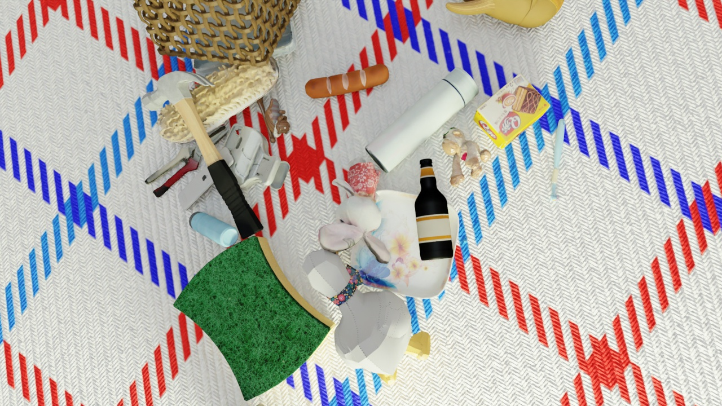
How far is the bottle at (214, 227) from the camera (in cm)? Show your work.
Opposite edges: (189, 216), (237, 241)
Actual span across the view ≈ 10.2 cm
Apparent span = √((237 - 189)² + (241 - 216)²) = 54 px
Focal length ≈ 520 px
Distance from the camera = focal length · actual span / apparent span = 520 · 10.2 / 54 = 98.2 cm
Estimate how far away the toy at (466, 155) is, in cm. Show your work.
Opposite edges: (455, 127), (455, 186)
Actual span across the view ≈ 10.8 cm
Apparent span = 186 - 127 = 59 px
Distance from the camera = focal length · actual span / apparent span = 520 · 10.8 / 59 = 95.2 cm
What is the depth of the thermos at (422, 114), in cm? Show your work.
Opposite edges: (374, 161), (471, 76)
Actual span across the view ≈ 24.0 cm
Apparent span = √((471 - 374)² + (161 - 76)²) = 129 px
Distance from the camera = focal length · actual span / apparent span = 520 · 24.0 / 129 = 96.7 cm
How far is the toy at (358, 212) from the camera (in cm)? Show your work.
Opposite edges: (372, 163), (373, 255)
Actual span across the view ≈ 16.4 cm
Apparent span = √((373 - 372)² + (255 - 163)²) = 92 px
Distance from the camera = focal length · actual span / apparent span = 520 · 16.4 / 92 = 92.7 cm
